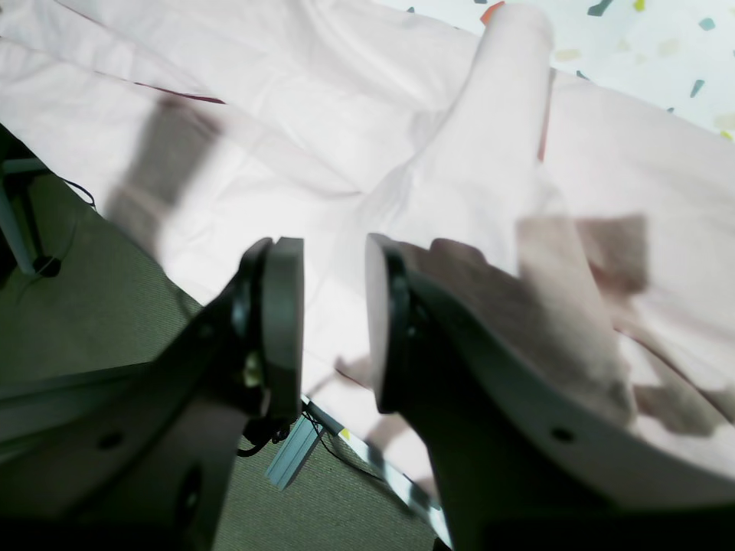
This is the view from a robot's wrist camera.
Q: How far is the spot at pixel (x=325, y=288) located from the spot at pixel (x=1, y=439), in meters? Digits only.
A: 0.186
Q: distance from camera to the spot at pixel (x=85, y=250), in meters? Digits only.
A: 1.237
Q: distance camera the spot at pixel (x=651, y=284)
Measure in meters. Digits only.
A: 0.206
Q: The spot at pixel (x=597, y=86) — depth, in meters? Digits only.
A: 0.224
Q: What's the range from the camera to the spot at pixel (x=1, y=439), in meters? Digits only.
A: 0.197
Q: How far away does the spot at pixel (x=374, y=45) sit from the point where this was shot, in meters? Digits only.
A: 0.252
